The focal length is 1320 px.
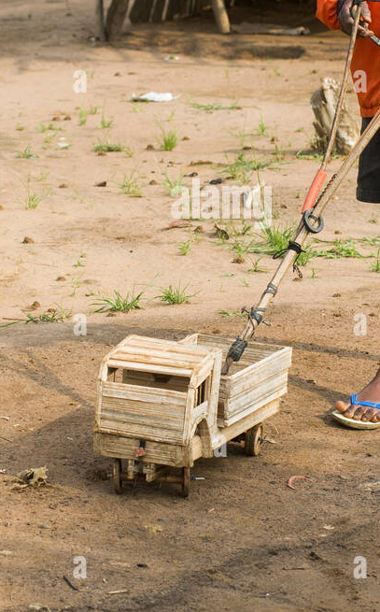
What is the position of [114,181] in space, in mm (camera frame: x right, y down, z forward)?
(-410, -673, 7122)

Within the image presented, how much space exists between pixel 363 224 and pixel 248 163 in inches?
43.3

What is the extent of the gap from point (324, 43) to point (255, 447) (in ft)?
23.9

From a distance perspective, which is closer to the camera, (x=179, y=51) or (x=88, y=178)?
(x=88, y=178)

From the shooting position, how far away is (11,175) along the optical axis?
726 cm

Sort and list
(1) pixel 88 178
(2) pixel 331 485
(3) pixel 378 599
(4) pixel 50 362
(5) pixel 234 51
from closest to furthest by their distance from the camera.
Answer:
(3) pixel 378 599 → (2) pixel 331 485 → (4) pixel 50 362 → (1) pixel 88 178 → (5) pixel 234 51

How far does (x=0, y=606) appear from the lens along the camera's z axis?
10.7 feet

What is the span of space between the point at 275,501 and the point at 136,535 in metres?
0.44

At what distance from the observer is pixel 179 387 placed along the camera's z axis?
3.95m

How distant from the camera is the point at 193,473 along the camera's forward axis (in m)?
4.00

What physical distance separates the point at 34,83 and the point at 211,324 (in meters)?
4.87

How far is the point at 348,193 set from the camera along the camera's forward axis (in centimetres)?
699

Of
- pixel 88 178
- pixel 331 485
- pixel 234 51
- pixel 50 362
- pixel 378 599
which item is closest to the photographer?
pixel 378 599

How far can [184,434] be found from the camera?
3.65 meters

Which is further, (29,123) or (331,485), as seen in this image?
(29,123)

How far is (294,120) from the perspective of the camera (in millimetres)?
8310

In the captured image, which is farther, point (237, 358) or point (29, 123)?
point (29, 123)

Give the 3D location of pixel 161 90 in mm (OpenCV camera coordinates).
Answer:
(-198, -1525, 9254)

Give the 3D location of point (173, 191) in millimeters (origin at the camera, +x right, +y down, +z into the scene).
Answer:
(-88, -604, 6902)

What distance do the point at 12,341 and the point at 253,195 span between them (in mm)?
2078

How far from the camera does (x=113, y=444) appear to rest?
12.3ft

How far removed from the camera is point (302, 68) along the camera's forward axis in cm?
989

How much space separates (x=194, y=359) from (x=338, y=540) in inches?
25.7
